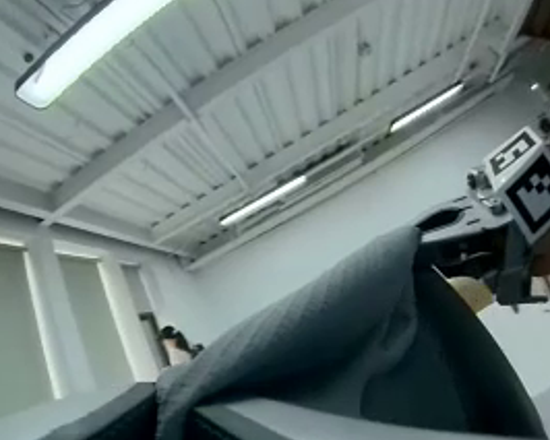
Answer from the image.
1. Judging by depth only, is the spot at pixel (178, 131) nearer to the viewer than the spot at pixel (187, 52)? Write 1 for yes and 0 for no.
0
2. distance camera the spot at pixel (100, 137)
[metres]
1.97 m.
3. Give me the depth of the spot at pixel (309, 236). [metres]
4.56 m.
